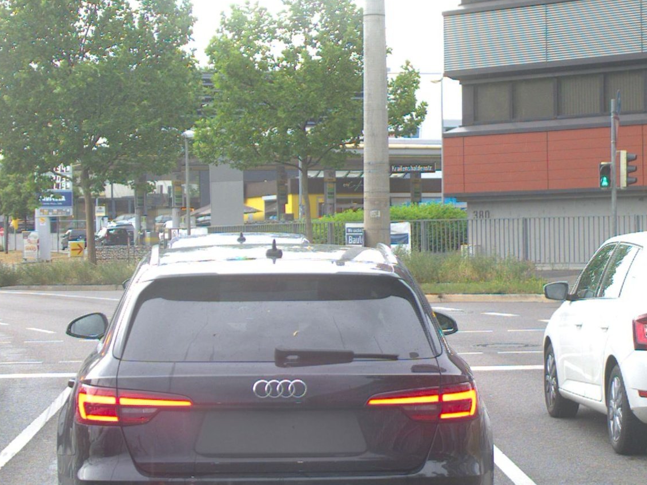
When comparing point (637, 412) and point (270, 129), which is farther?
point (270, 129)

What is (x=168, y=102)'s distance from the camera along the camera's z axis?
55.7 metres

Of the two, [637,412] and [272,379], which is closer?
[272,379]

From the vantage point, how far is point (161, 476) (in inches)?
286

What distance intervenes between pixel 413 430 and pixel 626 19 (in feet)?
176

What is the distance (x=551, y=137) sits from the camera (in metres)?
61.6

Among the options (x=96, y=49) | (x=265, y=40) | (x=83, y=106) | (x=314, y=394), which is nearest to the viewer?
(x=314, y=394)

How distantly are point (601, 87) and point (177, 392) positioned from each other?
54.7 meters

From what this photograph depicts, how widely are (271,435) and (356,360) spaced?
1.38ft

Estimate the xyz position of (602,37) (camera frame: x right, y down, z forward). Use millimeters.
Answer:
(8577, -6263, 60304)

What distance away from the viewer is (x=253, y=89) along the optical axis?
157 ft

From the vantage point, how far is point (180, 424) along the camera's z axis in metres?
7.36

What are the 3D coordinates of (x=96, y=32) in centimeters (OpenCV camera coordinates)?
(-658, -608, 5685)

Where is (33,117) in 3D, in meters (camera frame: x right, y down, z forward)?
(-8.59, -3.68, 58.02)

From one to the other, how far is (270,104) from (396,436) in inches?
1623

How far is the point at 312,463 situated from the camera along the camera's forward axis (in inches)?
287

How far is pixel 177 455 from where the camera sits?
7.31 m

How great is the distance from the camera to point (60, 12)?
56506 millimetres

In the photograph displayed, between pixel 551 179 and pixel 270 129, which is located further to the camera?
pixel 551 179

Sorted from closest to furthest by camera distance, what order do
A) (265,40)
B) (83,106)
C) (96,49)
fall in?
(265,40)
(83,106)
(96,49)

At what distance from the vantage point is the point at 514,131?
206 feet

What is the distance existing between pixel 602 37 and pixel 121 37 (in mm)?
14856

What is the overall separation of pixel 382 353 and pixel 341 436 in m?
0.35
